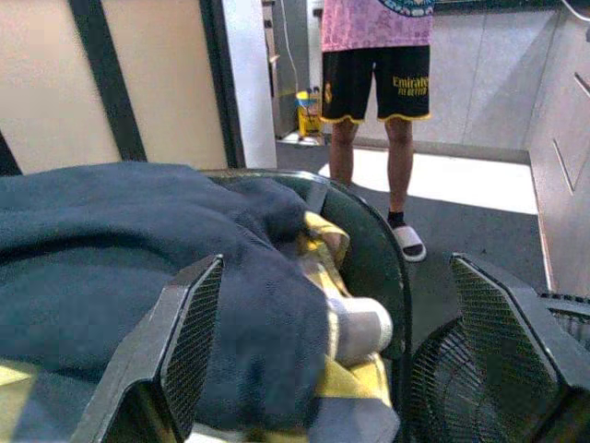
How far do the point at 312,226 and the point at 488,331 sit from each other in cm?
24.1

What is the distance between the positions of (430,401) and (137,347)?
21.17 inches

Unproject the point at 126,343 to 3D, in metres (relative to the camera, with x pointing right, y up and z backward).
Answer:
(-0.034, -0.026, -0.076)

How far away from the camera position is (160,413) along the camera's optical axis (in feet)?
0.24

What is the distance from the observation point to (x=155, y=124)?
90.1 centimetres

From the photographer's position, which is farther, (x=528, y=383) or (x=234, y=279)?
(x=234, y=279)

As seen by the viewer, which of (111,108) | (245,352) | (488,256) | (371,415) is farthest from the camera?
(488,256)

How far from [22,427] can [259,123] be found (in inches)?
44.91

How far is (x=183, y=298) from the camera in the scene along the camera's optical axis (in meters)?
0.08

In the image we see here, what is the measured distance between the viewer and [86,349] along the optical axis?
149mm

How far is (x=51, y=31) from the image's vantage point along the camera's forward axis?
68.7cm

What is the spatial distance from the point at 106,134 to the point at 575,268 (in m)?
1.17

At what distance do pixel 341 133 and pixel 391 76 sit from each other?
9.62 inches

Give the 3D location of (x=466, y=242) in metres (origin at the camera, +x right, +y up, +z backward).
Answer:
(0.626, -0.094, -1.381)

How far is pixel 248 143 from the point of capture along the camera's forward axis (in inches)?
46.33

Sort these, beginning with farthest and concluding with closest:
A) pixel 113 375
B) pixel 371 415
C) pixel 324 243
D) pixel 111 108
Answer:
pixel 111 108 → pixel 324 243 → pixel 371 415 → pixel 113 375

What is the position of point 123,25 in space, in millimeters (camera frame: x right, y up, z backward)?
(-366, 404, -795)

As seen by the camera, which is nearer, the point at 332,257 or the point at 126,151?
the point at 332,257

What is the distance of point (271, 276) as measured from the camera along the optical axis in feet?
0.64

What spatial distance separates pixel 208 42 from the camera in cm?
98.4

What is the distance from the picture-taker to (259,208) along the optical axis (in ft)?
0.92

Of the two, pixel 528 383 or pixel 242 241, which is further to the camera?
pixel 242 241
